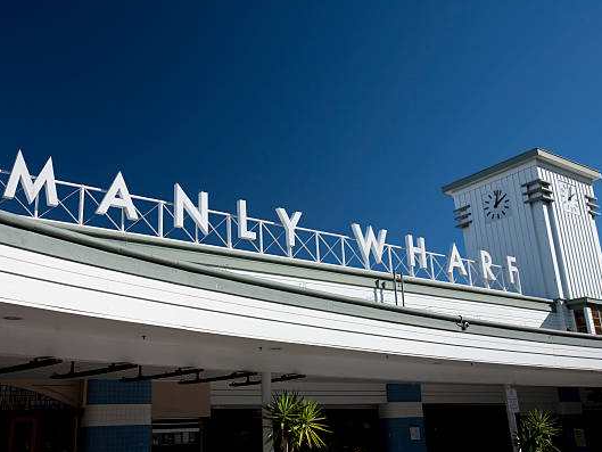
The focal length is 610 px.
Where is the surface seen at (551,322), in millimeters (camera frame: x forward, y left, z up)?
(28520, -11560, -4469)

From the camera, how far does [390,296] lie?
891 inches

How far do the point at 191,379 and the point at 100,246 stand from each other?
9.41m

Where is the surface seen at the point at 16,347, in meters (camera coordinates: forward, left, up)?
(10.81, 5.05, -2.16)

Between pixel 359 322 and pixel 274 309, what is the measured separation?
255cm

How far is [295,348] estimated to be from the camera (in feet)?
45.4

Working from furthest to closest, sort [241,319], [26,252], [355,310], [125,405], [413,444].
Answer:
1. [413,444]
2. [125,405]
3. [355,310]
4. [241,319]
5. [26,252]

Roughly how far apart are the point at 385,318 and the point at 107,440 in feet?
28.3

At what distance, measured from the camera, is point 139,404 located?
17.9 m

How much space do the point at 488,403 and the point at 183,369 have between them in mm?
17504

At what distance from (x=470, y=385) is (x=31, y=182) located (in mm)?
20538

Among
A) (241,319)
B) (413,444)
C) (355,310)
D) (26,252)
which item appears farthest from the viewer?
(413,444)

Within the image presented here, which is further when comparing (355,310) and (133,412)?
(133,412)

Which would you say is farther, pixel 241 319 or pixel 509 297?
pixel 509 297

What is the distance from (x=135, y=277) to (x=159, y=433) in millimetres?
10046

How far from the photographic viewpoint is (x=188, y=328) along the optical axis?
10.9m

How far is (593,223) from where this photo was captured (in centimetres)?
3212

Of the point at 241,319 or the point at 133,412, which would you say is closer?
the point at 241,319

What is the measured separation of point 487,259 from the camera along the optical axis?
94.9 ft

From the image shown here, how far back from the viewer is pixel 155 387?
61.7 feet

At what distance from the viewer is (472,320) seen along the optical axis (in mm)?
17169

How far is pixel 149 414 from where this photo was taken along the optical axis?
1807 centimetres

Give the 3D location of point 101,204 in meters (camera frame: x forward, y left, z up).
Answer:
(16.90, 5.52, 0.60)
